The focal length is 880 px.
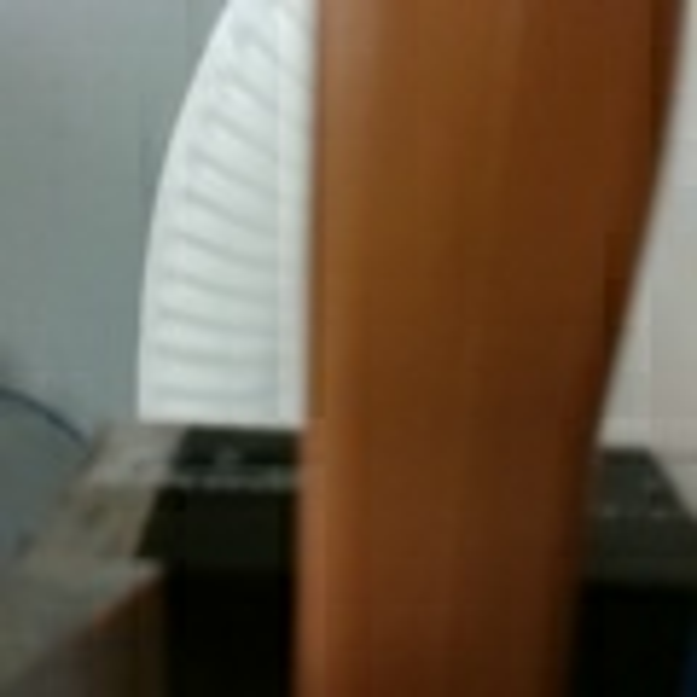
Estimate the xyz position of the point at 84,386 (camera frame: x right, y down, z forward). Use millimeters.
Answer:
(-84, 3, 254)

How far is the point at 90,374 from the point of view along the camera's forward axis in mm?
252

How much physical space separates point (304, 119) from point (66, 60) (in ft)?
0.36

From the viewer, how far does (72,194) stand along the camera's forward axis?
252mm

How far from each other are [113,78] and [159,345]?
85 millimetres

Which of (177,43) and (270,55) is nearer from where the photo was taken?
(270,55)

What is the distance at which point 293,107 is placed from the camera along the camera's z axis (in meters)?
0.17

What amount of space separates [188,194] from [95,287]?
7.2 centimetres

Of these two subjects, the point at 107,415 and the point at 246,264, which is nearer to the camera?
the point at 246,264

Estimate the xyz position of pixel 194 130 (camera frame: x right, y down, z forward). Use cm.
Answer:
(-3.8, -5.1, 18.4)

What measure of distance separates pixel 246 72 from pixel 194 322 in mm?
54

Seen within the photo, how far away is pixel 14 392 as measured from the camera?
275 mm

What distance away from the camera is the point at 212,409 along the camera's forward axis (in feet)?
0.65

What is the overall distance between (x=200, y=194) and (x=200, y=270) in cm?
1.6

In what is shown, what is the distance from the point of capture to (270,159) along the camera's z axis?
0.591 ft

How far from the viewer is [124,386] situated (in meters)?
0.24

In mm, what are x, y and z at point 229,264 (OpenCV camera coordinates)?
(-32, -24, 190)

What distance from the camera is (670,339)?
0.17 metres

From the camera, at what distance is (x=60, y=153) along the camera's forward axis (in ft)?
0.83

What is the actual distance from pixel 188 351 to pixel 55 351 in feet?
0.27
